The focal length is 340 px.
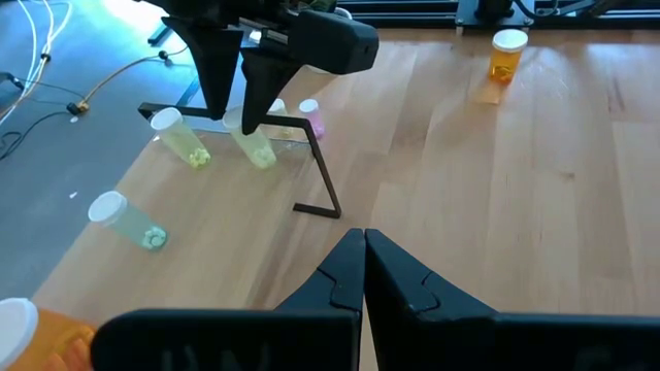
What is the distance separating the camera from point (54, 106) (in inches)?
92.24

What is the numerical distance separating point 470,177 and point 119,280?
16.06 inches

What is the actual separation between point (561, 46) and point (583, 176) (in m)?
0.263

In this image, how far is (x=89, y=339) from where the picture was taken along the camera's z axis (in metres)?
0.251

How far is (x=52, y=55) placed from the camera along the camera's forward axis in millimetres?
2768

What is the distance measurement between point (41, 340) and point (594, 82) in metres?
0.688

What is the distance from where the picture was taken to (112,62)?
2.519 m

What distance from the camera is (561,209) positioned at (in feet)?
1.288

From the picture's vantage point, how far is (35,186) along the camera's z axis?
1897 mm

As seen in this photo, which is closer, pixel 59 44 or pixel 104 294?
pixel 104 294

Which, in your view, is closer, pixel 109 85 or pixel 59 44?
pixel 109 85

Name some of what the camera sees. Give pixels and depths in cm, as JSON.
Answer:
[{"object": "shelf", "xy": [322, 169], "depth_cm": 34.7}]

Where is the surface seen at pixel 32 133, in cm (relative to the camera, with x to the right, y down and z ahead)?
(-201.0, -36.7, 220.5)

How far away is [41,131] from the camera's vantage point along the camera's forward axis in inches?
86.71

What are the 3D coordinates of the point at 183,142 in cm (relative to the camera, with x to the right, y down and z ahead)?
(-14.1, -4.3, 31.2)

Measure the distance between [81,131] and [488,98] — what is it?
2.460 m

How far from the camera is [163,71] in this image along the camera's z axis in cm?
231.8

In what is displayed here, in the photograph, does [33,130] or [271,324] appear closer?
[271,324]
